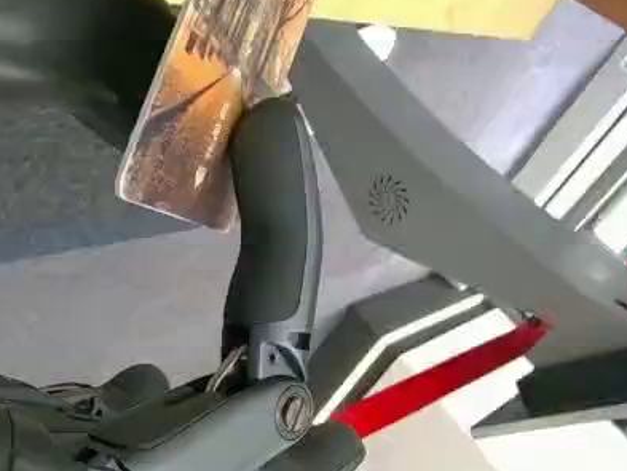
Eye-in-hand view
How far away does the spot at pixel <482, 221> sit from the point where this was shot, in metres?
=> 1.26
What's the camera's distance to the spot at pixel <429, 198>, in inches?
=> 53
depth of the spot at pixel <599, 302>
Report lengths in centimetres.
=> 112
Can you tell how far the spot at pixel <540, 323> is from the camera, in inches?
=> 48
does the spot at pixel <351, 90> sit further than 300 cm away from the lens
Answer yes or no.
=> No.
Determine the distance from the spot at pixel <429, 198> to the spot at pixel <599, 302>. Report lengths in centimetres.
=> 36
